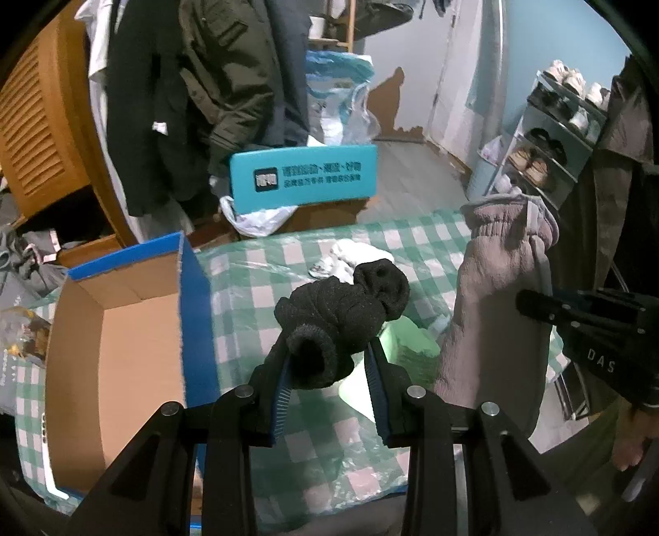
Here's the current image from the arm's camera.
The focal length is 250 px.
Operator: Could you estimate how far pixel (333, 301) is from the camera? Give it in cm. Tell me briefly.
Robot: The depth is 11.5 cm.
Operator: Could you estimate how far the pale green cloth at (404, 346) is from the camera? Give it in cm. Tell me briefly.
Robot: The depth is 33.3 cm.
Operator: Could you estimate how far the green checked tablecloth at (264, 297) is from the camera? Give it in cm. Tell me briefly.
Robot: The depth is 35.0 cm.
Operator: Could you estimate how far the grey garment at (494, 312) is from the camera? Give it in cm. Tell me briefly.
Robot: The depth is 15.8 cm.
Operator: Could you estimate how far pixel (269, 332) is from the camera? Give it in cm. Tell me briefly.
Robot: The depth is 32.0 cm.
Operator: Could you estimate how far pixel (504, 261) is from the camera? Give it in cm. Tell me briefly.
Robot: The depth is 15.3 cm.
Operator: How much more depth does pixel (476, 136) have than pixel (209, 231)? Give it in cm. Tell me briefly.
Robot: Pixel (476, 136) is farther by 51.5 cm.
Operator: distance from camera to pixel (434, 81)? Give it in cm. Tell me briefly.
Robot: Looks like 124.7 cm.
